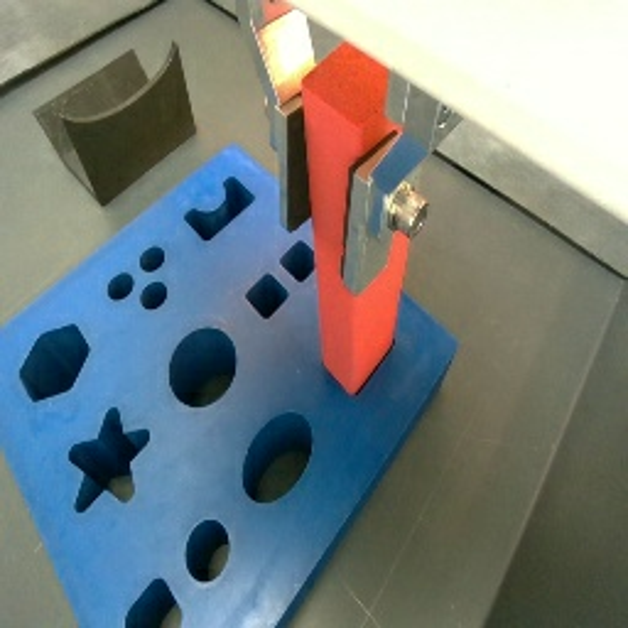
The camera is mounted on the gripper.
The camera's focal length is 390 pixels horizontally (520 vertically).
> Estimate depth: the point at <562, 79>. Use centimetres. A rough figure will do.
6 centimetres
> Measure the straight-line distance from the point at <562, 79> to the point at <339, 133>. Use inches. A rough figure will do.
3 inches
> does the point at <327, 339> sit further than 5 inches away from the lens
yes
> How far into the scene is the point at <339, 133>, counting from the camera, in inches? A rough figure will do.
5 inches
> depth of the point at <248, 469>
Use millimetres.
226 millimetres
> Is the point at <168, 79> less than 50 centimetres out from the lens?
yes
